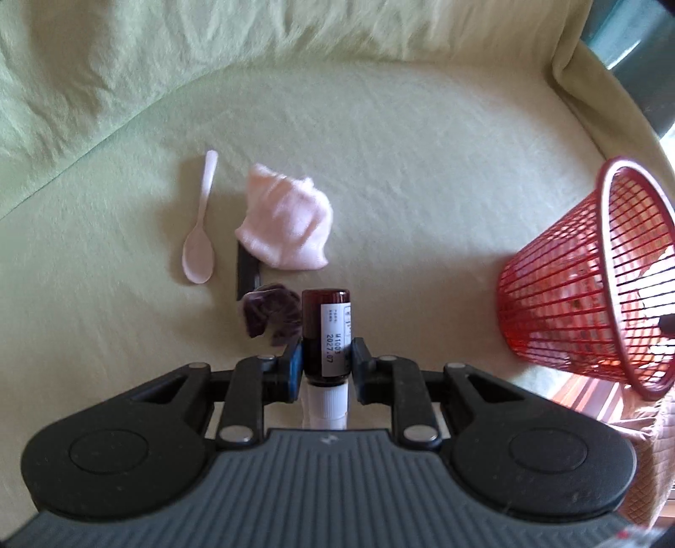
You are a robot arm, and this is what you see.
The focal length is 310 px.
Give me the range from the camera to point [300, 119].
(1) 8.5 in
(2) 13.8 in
2

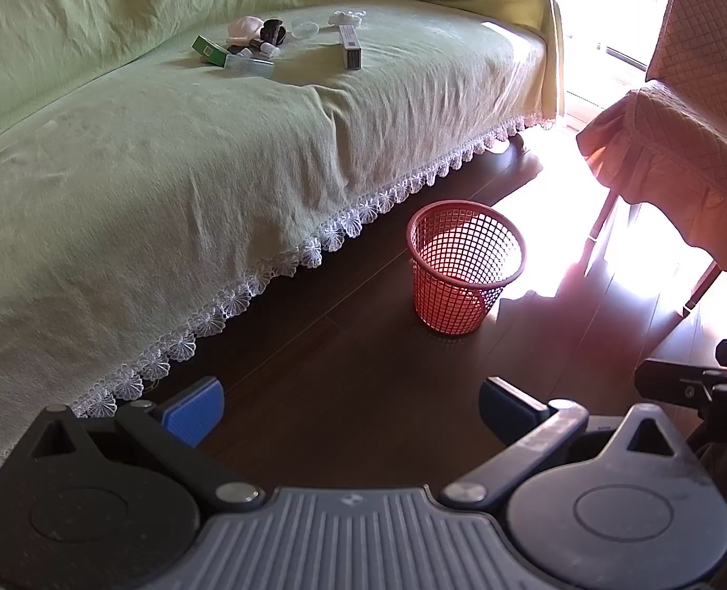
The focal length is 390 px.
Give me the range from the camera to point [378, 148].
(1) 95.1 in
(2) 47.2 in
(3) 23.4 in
3

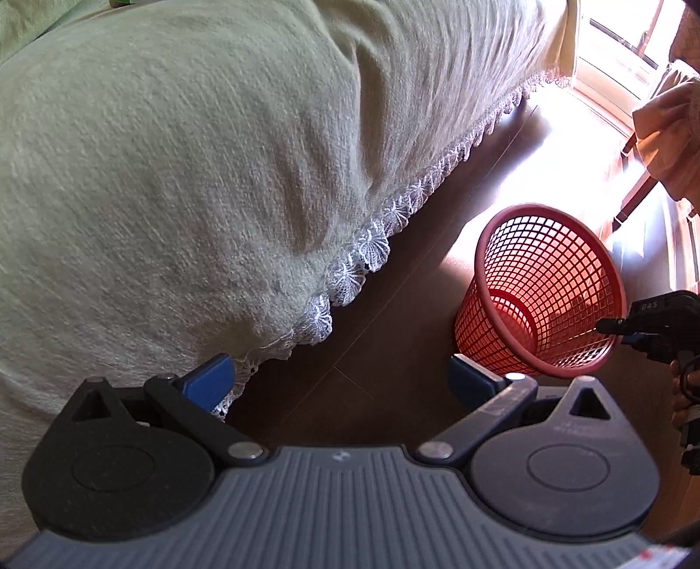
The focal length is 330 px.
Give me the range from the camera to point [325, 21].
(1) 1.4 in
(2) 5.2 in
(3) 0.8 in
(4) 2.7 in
2

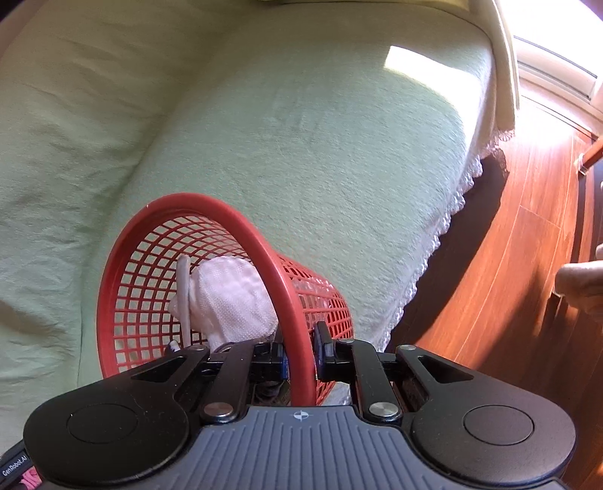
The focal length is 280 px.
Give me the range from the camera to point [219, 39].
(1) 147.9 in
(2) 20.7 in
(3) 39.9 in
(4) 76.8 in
2

